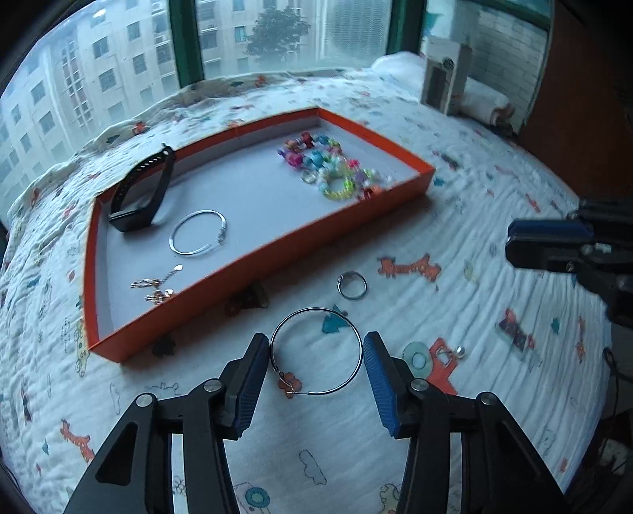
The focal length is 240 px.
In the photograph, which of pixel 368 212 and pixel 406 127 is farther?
pixel 406 127

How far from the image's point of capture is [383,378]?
3.34 inches

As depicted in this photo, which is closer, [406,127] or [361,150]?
[361,150]

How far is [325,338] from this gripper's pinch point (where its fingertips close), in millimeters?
6

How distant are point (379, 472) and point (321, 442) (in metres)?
0.04

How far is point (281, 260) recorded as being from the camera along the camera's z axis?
151 mm

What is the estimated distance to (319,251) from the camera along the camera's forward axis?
0.551 feet

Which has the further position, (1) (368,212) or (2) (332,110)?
(2) (332,110)

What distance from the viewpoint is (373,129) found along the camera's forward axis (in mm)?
293

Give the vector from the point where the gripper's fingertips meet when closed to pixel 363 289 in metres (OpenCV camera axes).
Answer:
(0.030, -0.025, 0.022)

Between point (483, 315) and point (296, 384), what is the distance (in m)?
0.13

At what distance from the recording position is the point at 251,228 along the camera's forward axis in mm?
179

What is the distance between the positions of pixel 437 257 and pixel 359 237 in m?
0.06

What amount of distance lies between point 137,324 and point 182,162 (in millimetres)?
198

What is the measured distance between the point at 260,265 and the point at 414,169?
173mm

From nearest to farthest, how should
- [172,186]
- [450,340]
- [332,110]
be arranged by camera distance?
1. [450,340]
2. [172,186]
3. [332,110]

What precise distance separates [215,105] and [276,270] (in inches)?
15.78

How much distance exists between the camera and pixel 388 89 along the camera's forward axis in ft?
1.42

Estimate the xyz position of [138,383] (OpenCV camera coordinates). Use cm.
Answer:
(-11.3, 6.8, 11.1)

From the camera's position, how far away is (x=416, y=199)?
0.20 metres

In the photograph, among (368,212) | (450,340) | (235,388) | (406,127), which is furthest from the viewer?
(406,127)

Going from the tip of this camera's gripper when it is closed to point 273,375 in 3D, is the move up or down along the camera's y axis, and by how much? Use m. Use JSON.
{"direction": "down", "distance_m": 0.019}

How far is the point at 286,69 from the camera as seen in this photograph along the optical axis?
43.1cm

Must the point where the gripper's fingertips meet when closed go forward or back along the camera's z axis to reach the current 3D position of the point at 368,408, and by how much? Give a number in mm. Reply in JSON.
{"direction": "back", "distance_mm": 19}

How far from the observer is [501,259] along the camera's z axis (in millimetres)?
169

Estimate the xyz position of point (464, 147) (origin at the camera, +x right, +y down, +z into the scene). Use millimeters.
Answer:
(229, -198, 289)

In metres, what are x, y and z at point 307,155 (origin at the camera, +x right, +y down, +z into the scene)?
(-0.010, -0.127, 0.238)
